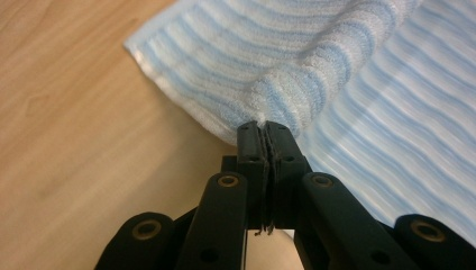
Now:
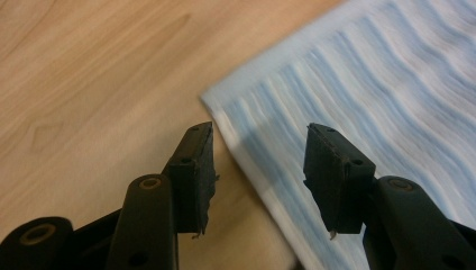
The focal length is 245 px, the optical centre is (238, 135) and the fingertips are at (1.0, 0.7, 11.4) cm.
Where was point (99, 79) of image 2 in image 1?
[74, 64]
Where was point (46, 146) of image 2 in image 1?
[36, 111]
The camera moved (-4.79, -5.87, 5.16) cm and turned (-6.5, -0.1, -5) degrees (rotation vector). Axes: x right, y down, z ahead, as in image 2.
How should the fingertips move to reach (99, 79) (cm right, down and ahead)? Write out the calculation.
In image 1: (74, 64)
Lens distortion: small
Corrected for the turn = (74, 64) rotated by (6.5, 0.1, 5) degrees = (76, 18)
Shift in y = 18 - 79 = -61 px
Pixels from centre = 18 - 135 = -117 px
Depth = (focal length × move down - pixels from centre × move ahead) / shift = (245 × (-5.87) - (-117) × 5.16) / (-61) = (-1438.15 - (-603.72)) / (-61) = -834.43 / (-61) = 13.7 cm
Right of the camera = (x - centre x) × depth / focal length = (99 - 238) × 13.7 / 245 = -7.8 cm
Down from the camera = (y - centre y) × depth / focal length = (79 - 135) × 13.7 / 245 = -3.1 cm
Offset = (right, down, depth) - fingertips = (-7.8, -3.1, 13.7) - (1.0, 0.7, 11.4) = (-8.8, -3.8, 2.3) cm
Between the fingers? no
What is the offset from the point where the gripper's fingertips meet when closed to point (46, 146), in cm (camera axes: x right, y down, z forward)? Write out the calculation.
In image 1: (36, 111)
Lens distortion: small
Corrected for the turn = (36, 111) rotated by (6.5, 0.1, 5) degrees = (36, 65)
Shift in y = 65 - 146 = -81 px
Pixels from centre = 65 - 135 = -70 px
Depth = (focal length × move down - pixels from centre × move ahead) / shift = (245 × (-5.87) - (-70) × 5.16) / (-81) = (-1438.15 - (-361.2)) / (-81) = -1076.95 / (-81) = 13.3 cm
Right of the camera = (x - centre x) × depth / focal length = (46 - 238) × 13.3 / 245 = -10.4 cm
Down from the camera = (y - centre y) × depth / focal length = (146 - 135) × 13.3 / 245 = 0.6 cm
Offset = (right, down, depth) - fingertips = (-10.4, 0.6, 13.3) - (1.0, 0.7, 11.4) = (-11.4, -0.1, 1.9) cm
Between the fingers? no
